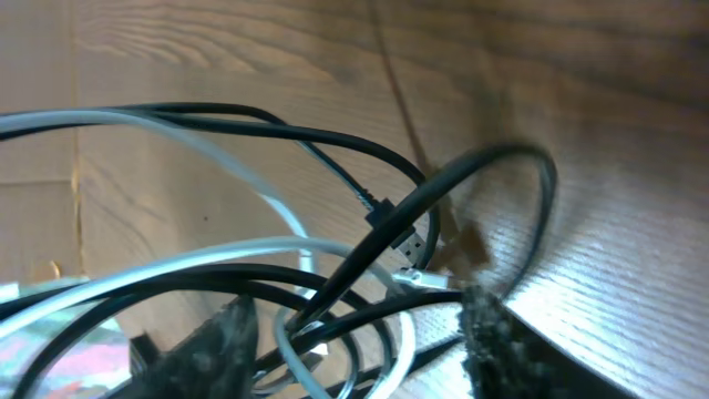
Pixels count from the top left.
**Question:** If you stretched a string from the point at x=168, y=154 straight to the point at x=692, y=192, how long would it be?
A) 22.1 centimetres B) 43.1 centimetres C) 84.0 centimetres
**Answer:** B

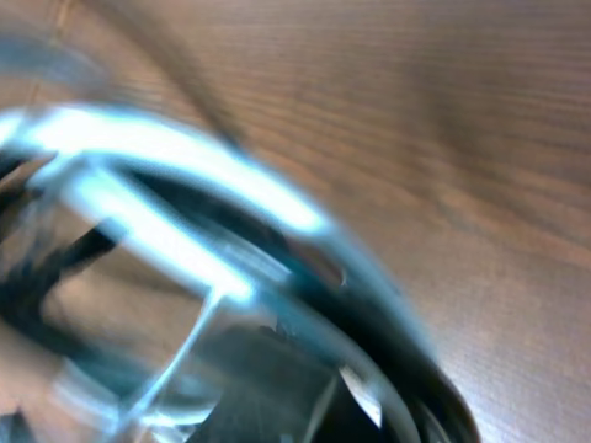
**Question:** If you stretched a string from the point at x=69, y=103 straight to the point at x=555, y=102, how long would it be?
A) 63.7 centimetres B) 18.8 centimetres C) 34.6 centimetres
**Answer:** A

